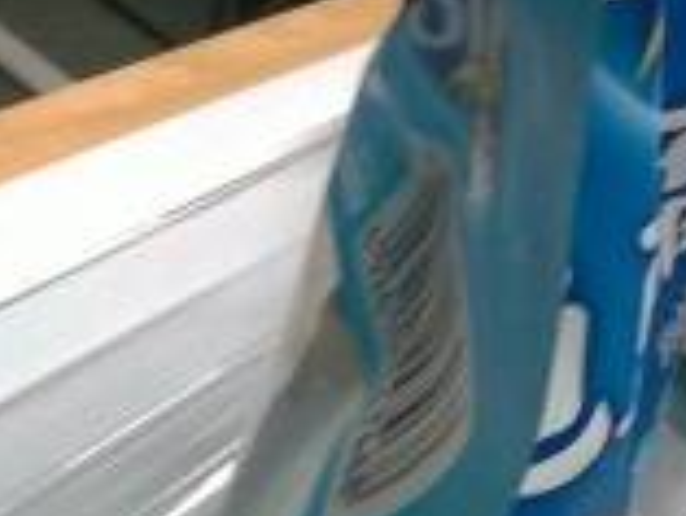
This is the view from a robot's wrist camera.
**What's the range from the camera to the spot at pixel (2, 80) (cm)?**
Roughly 165.6 centimetres

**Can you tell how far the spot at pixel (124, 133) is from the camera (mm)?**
Roughly 468 millimetres

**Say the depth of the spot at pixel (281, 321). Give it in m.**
Roughly 0.351 metres

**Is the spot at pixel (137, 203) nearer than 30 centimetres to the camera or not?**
No

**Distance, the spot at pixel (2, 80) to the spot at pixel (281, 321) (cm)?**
Roughly 146.9 centimetres

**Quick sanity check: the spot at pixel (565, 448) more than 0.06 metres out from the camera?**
Yes

